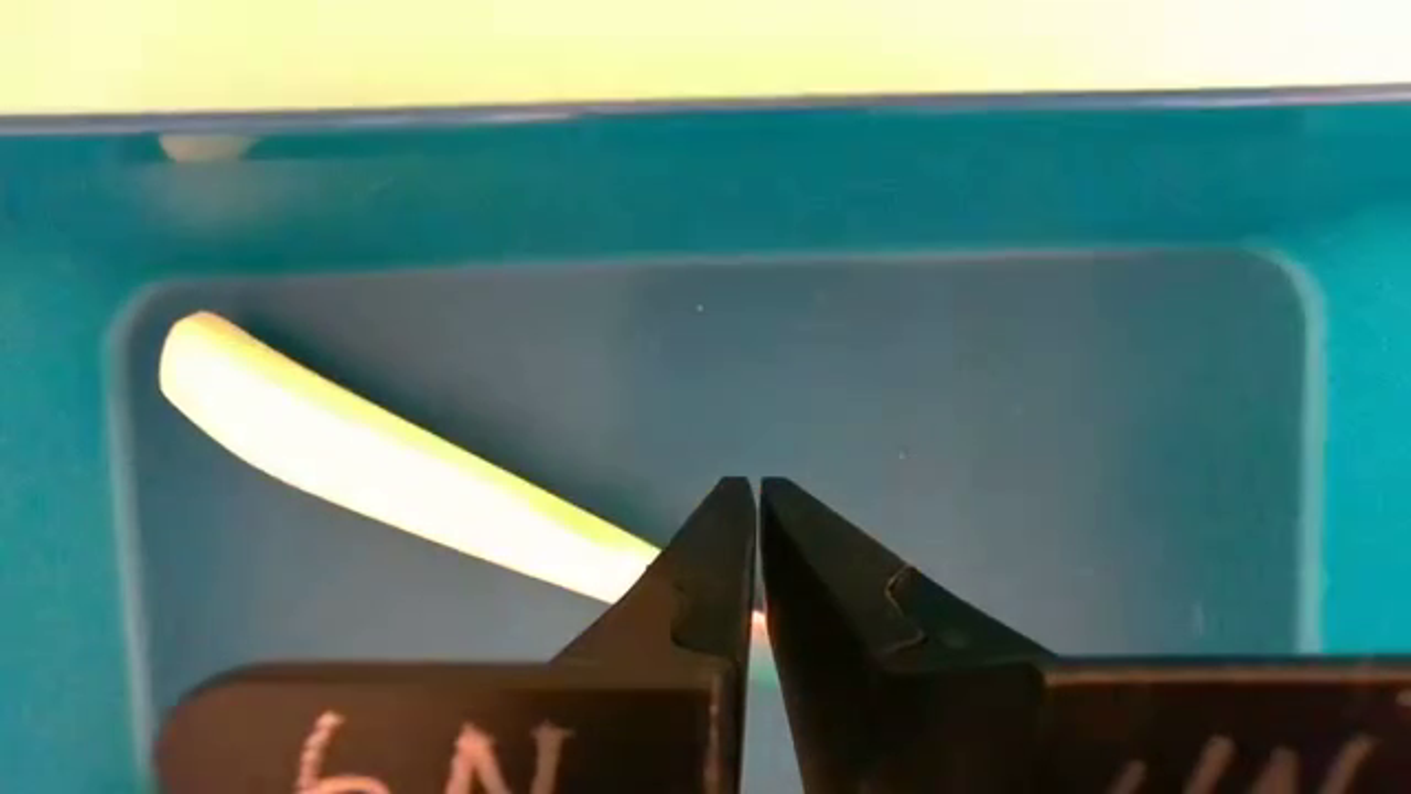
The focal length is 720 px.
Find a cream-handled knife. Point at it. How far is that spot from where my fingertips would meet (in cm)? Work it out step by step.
Where the fingertips would meet: at (771, 513), depth ≈ 10.9 cm
Cream-handled knife: at (386, 481), depth ≈ 13.4 cm
Forward = object depth - fingertip depth = 13.4 - 10.9 = 2.5 cm
Right of the fingertips ≈ -7.0 cm
Down from the fingertips ≈ -0.1 cm
Straight-line distance = √(forward² + right² + down²) = √(2.5² + (-7.0)² + (-0.1)²) = 7.4 cm
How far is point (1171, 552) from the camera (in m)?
0.148
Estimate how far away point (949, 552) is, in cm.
14.8
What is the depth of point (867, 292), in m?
0.144
